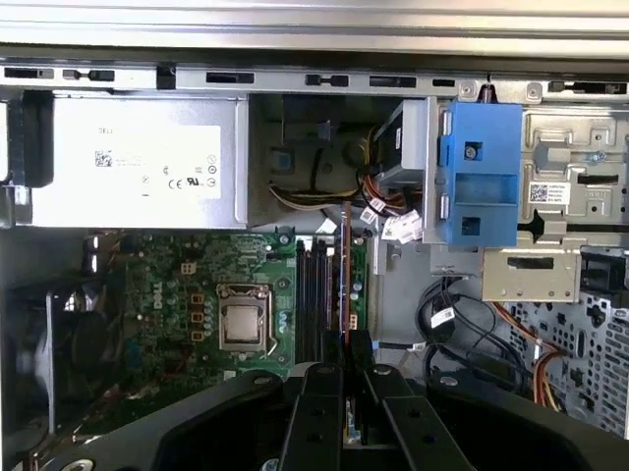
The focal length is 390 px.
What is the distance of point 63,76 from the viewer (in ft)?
0.70

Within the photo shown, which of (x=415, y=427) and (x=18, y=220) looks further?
(x=18, y=220)

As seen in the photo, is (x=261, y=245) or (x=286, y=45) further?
(x=261, y=245)

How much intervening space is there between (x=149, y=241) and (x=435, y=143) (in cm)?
28.1

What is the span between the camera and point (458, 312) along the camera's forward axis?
15.38 inches

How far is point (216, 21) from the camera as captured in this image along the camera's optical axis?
21.0cm

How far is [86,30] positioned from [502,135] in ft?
0.78

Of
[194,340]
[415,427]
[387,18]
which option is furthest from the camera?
[194,340]

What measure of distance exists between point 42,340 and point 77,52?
0.17 m

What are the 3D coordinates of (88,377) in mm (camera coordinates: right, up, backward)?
(-166, -101, -282)

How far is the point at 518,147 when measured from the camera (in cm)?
22.1

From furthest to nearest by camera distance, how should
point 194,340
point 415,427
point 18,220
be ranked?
point 194,340, point 18,220, point 415,427

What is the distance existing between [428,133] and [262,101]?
105 mm

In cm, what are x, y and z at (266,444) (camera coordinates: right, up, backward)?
(-1.3, -5.7, -10.7)

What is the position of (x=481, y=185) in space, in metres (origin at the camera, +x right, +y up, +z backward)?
(0.097, 0.032, -0.227)

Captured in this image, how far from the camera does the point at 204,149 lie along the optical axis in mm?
230

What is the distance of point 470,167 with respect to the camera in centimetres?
22.1

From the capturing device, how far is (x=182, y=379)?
15.16 inches

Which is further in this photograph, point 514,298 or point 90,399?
point 90,399

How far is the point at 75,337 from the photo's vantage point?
26.5 cm

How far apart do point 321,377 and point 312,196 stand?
271 mm

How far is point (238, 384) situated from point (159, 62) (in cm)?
18.6

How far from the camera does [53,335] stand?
9.40 inches
